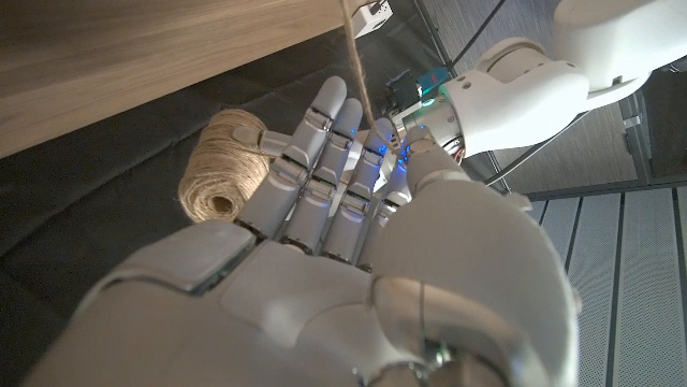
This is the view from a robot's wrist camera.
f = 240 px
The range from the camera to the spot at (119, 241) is 40.1 cm.
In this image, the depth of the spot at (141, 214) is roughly 41.7 cm.
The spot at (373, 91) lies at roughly 75.2 cm from the camera.
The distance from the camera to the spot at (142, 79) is 37.8 cm.
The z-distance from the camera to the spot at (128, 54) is 32.0 cm.
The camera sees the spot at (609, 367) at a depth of 98.2 cm.
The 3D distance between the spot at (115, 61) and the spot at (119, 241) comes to 25.8 cm.
